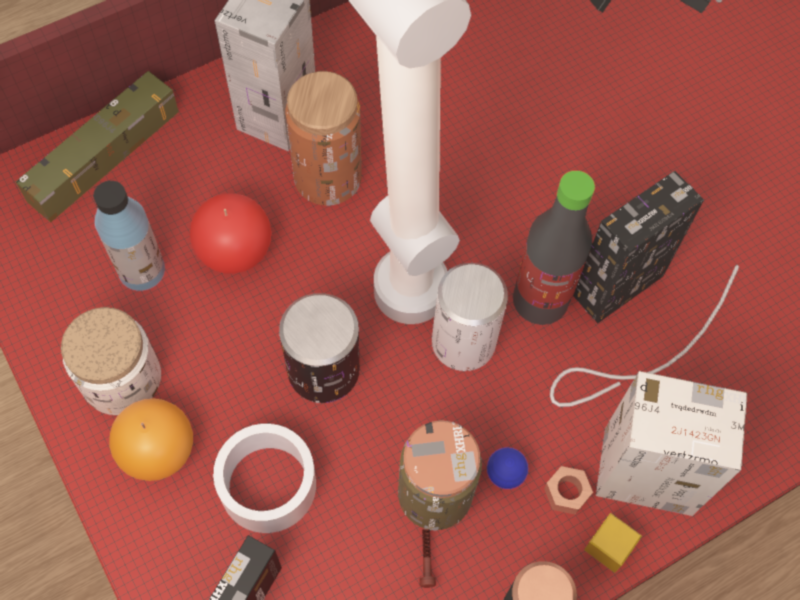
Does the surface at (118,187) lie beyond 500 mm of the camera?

yep

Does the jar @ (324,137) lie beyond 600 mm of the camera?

yep

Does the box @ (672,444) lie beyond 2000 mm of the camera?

nope

